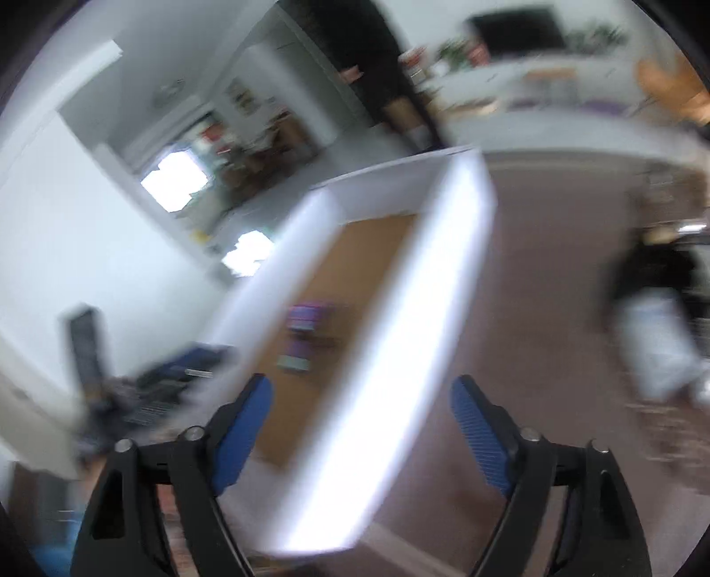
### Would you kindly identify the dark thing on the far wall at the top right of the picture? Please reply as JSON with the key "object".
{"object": "dark rectangular screen-like panel"}

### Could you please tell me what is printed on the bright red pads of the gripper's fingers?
The pads on the gripper's fingers are actually blue rather than red, and no print can be made out on them.

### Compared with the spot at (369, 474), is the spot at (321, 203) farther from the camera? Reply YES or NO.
YES

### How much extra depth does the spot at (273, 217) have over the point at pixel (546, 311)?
Compared with the point at pixel (546, 311), the spot at (273, 217) is farther from the lens by 2.513 meters.

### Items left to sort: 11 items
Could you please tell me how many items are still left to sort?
11 items

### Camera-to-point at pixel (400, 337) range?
The point at pixel (400, 337) sits 0.210 meters from the camera.

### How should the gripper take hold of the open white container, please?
Gently, by one of its side walls.

